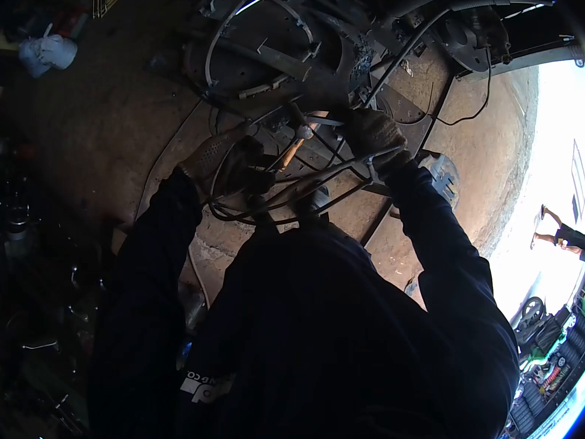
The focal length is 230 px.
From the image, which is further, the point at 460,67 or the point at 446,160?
the point at 460,67

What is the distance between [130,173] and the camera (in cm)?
121.0

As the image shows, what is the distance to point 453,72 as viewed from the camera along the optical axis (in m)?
1.081

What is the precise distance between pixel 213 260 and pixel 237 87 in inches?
46.54

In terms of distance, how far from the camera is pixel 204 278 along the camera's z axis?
1386 millimetres

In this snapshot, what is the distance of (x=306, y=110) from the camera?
0.375m

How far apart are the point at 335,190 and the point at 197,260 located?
3.080 feet

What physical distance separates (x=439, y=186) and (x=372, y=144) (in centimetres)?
72.6

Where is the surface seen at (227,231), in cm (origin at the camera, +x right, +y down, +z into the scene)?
(-38.3, 7.2, 131.5)

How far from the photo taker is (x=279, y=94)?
366mm

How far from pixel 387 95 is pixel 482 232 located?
73.62 inches

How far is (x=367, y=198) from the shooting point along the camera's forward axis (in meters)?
1.273

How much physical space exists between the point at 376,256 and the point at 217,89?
1.302 meters

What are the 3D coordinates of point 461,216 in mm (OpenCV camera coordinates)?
(1306, -32, 1402)

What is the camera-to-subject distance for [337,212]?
127.6 centimetres

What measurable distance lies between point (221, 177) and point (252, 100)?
15.5cm

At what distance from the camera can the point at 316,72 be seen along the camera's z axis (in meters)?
0.361

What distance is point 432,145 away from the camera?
121.2cm

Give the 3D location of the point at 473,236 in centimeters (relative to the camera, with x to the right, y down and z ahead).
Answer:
(164.9, 13.5, 158.0)
